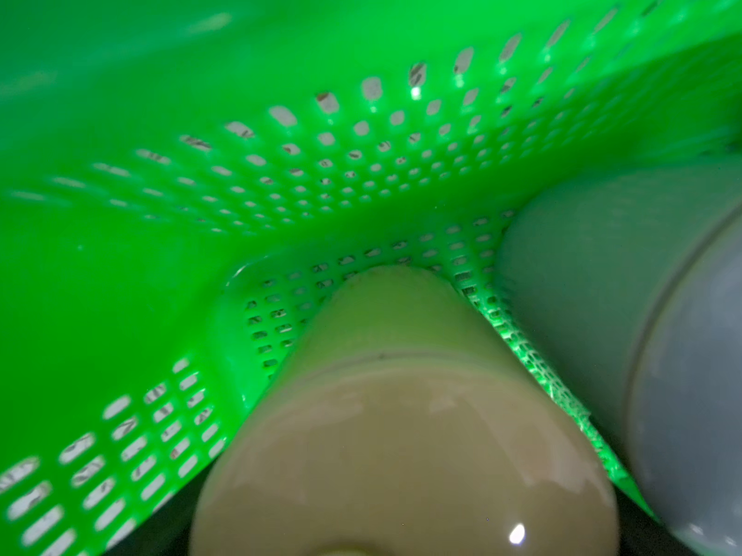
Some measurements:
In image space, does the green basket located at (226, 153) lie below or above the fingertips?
above
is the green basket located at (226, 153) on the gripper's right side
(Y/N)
N
